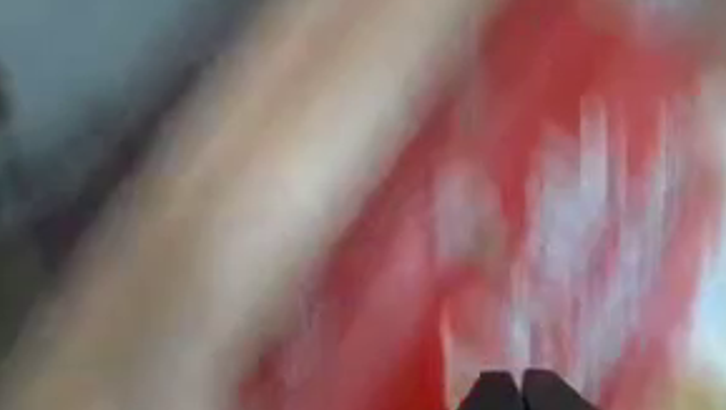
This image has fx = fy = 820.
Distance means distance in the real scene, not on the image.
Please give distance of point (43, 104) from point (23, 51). 0.087 metres.
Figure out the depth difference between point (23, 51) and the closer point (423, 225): 0.935 metres.
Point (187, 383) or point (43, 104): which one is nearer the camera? Point (187, 383).
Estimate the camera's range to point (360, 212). 0.202 metres.
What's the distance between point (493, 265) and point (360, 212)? 0.035 metres.
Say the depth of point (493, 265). 0.191 metres.
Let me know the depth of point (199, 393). 0.193 metres.
